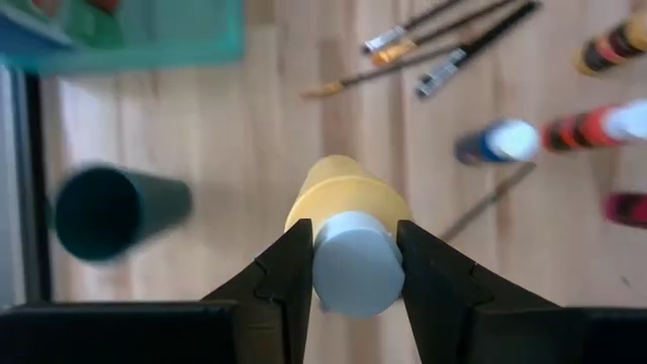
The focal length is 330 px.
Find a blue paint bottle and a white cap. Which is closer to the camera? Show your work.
Blue paint bottle: pixel (506, 143), depth ≈ 24.3 cm
White cap: pixel (358, 273), depth ≈ 9.3 cm
Compare the depths: 9.3 < 24.3
Answer: white cap
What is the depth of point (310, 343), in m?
0.35
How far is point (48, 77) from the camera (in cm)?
37.4
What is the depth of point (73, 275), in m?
0.38
